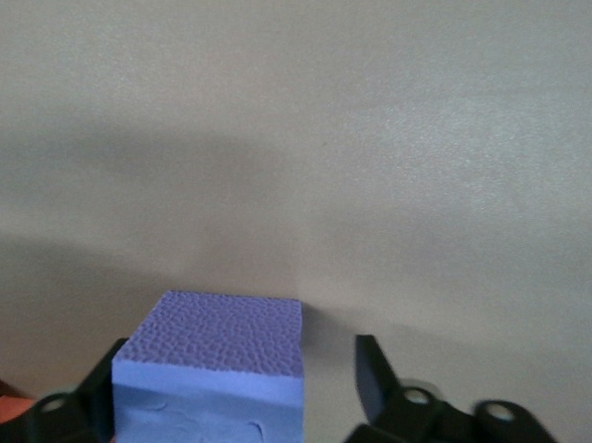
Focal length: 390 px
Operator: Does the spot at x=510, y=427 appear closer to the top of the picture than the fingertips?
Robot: no
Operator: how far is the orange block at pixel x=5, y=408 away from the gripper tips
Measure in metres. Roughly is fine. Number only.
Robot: 0.12
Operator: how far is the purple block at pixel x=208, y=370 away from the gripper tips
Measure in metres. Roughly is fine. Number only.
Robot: 0.05
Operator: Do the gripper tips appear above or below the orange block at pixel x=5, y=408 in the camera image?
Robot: above
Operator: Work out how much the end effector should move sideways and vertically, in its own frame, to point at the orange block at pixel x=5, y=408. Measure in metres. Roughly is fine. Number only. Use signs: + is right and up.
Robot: -0.11, -0.04
